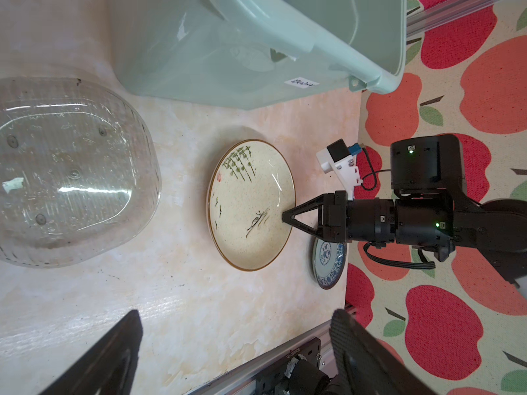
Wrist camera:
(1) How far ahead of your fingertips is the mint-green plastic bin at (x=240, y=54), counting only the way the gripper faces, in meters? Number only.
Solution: 0.115
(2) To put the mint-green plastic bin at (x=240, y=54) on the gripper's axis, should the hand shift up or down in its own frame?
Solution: up
